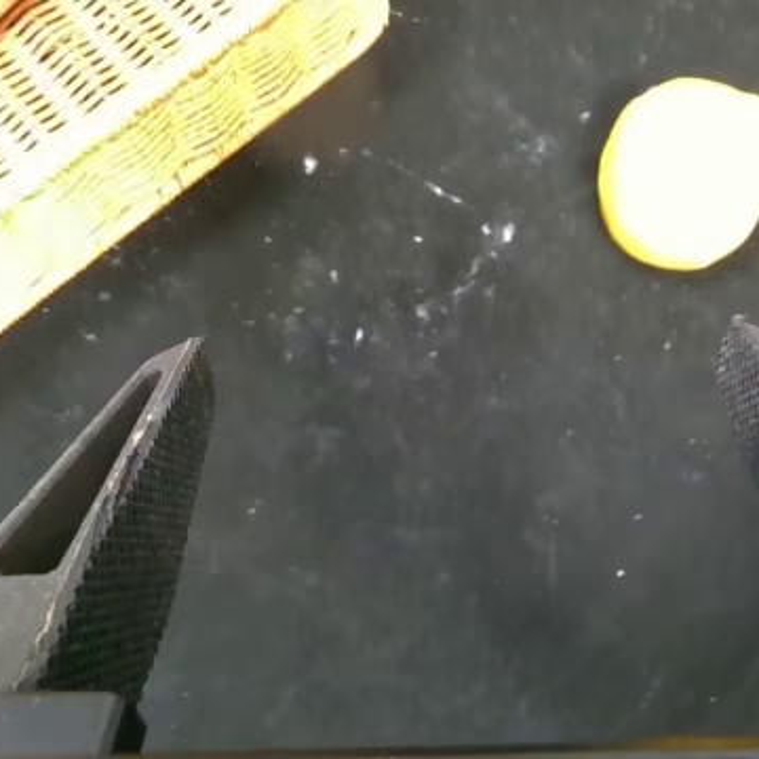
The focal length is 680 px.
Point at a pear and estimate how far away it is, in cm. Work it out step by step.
Pixel: (692, 173)
Endpoints: (645, 264), (725, 85)
Size in pixels = √((725 − 645)² + (264 − 85)²) = 196 px
Actual size ≈ 7.5 cm
Distance = focal length × actual size / size in pixels = 680 × 7.5 / 196 = 26.0 cm
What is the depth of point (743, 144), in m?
0.257
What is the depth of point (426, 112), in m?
0.305
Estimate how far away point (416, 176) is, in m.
0.299
